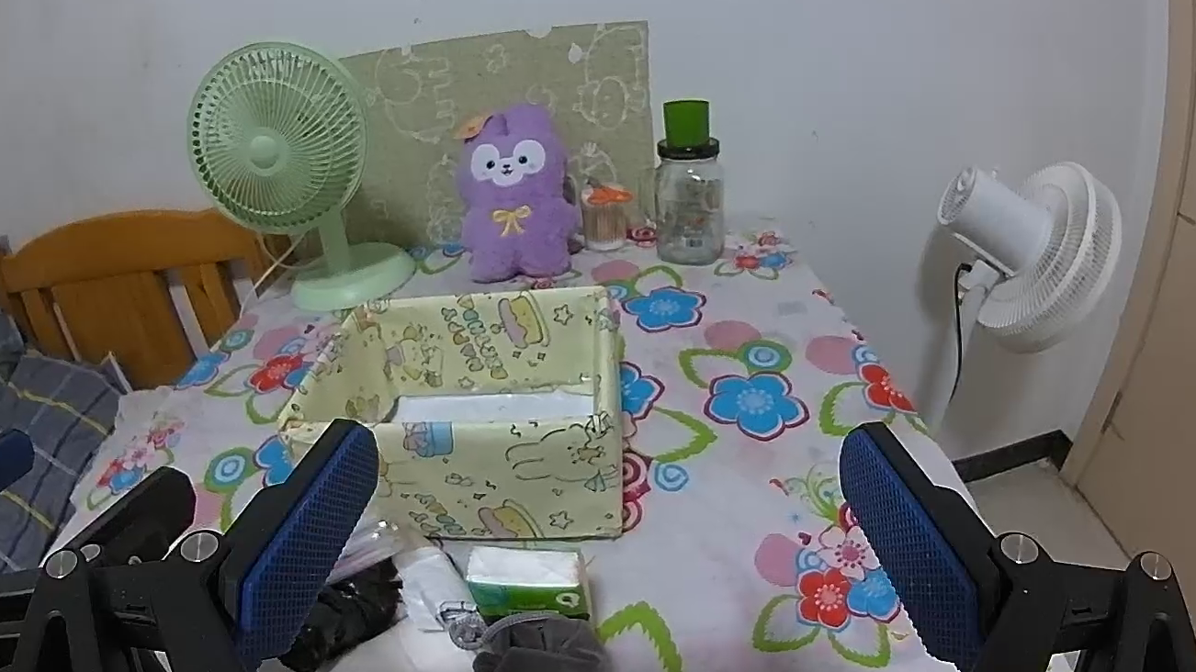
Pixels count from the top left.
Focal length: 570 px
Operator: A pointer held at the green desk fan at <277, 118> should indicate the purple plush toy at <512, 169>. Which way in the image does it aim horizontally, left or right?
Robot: right
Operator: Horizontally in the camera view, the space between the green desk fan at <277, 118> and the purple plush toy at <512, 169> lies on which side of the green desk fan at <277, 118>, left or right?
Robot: right
